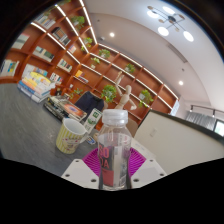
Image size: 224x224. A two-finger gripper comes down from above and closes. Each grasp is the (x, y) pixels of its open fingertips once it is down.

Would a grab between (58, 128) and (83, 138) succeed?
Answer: Yes

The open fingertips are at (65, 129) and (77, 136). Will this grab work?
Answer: No

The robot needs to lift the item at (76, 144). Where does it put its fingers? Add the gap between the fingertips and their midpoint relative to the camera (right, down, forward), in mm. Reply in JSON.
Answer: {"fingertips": [[59, 125], [83, 139]], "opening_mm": 90, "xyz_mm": [-131, 68, 250]}

